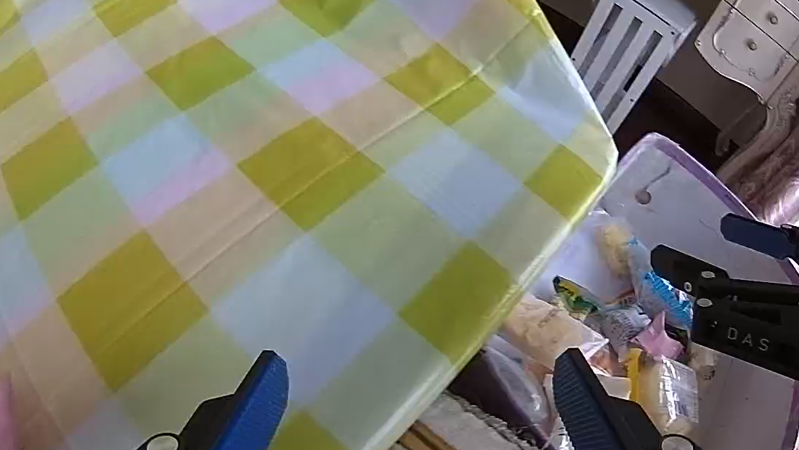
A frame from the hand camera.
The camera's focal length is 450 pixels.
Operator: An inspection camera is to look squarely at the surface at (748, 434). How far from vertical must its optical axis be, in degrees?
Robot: 86 deg
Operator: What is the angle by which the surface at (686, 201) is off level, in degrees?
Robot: 87 deg
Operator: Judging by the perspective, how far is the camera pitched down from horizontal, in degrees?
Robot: 54 deg
